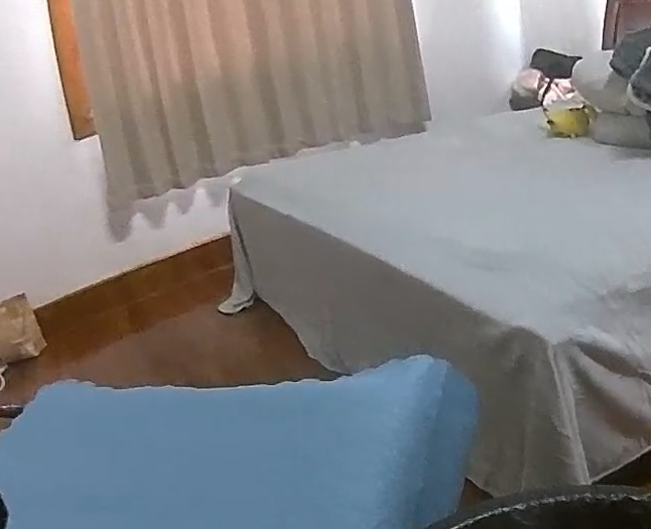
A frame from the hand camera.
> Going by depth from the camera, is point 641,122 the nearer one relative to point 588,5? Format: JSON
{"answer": true}
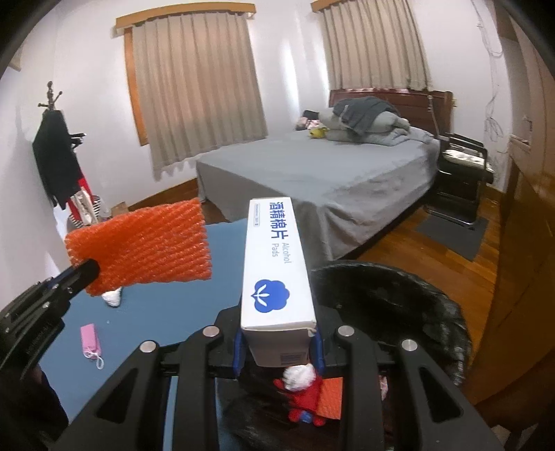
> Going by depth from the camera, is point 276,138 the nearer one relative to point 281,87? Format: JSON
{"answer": true}
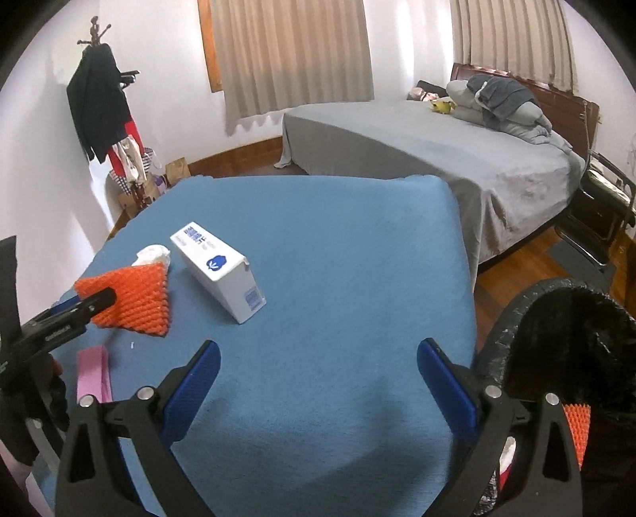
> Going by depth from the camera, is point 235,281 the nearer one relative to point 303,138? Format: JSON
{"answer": true}
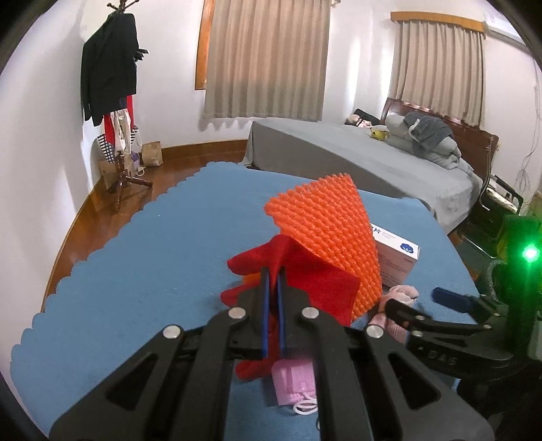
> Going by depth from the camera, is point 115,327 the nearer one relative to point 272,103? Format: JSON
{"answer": true}
